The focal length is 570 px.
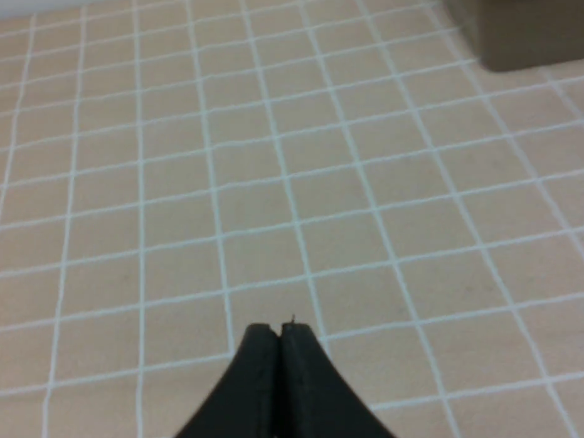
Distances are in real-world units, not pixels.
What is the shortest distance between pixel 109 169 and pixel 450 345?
0.739 feet

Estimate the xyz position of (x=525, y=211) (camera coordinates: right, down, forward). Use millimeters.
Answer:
(123, -4, 306)

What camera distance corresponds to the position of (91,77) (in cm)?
41.1

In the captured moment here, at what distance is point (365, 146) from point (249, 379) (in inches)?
10.61

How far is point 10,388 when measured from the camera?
0.262 m

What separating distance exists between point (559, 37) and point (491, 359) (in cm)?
23.3

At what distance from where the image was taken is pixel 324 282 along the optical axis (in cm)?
28.6

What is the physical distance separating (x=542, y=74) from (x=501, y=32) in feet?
0.131

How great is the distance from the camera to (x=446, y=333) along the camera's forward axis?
0.263 meters

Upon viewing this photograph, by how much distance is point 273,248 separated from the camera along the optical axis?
30.2cm

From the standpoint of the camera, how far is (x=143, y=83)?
1.320ft

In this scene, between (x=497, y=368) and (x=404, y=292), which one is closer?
(x=497, y=368)

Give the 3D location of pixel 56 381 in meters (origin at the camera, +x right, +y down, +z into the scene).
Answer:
(-0.111, 0.077, 0.263)

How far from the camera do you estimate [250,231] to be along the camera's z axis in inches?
12.25

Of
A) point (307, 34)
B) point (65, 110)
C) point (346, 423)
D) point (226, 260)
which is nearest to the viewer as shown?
point (346, 423)

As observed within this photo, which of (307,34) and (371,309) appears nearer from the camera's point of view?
(371,309)

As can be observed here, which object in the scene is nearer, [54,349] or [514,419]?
[514,419]

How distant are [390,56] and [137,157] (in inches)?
7.39

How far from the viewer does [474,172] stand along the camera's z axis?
12.85 inches

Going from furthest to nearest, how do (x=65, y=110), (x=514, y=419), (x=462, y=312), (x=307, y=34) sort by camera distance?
(x=307, y=34) > (x=65, y=110) > (x=462, y=312) > (x=514, y=419)

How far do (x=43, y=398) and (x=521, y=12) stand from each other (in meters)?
0.343

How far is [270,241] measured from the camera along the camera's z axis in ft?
1.003

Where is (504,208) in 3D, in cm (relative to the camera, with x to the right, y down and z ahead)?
(11.3, -0.5, 30.8)
